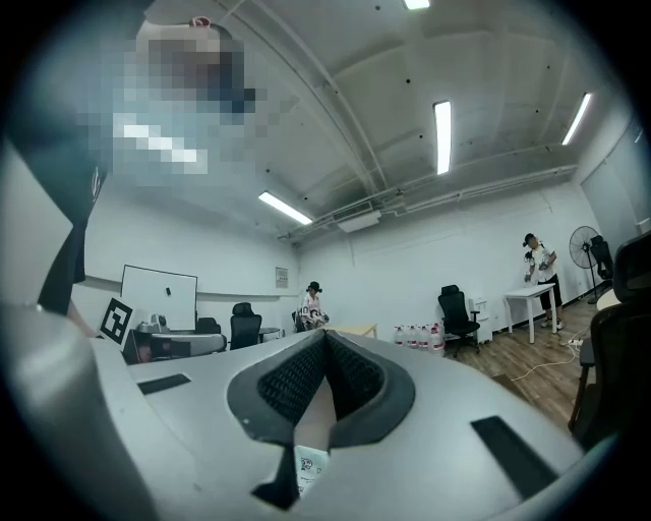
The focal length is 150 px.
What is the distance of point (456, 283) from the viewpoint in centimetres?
245.9

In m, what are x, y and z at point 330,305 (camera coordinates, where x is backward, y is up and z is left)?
(-3.934, -1.281, -0.137)

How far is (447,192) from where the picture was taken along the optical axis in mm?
2566

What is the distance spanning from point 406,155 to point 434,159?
0.735 metres

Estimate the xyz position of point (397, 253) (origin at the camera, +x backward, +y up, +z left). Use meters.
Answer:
(-3.300, 0.078, -1.648)

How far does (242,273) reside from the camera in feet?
10.652

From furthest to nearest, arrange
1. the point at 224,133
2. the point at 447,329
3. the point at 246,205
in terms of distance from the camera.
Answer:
1. the point at 246,205
2. the point at 447,329
3. the point at 224,133

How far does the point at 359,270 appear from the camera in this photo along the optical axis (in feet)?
12.232

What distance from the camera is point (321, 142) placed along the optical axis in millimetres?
2160

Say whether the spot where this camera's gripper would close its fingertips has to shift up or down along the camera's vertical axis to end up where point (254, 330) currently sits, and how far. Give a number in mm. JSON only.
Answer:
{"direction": "down", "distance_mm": 1024}

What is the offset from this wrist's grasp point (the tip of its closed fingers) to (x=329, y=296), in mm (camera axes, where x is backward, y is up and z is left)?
(-3910, -999, -119)

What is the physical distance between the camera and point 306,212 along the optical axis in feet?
12.846

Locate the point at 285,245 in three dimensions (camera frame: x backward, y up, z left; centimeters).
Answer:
(-461.8, 35.6, 121.6)

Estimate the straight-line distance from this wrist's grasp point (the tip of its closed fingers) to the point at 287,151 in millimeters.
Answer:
2840

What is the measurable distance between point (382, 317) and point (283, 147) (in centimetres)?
384.2

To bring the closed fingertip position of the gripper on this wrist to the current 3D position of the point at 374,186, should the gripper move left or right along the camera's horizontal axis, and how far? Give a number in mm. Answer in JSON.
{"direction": "right", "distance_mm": 1026}

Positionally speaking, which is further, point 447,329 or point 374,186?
point 374,186

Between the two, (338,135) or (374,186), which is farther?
(374,186)

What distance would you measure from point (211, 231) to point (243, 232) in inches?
31.65

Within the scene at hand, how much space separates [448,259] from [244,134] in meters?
4.257

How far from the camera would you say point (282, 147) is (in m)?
2.118

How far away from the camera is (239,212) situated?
3.246 meters

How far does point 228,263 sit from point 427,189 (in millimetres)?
4621

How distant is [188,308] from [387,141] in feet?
14.696

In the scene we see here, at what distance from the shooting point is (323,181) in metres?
2.999

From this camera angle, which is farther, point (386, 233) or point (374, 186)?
point (386, 233)

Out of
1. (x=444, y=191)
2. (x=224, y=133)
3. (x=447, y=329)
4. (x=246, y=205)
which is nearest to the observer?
(x=224, y=133)
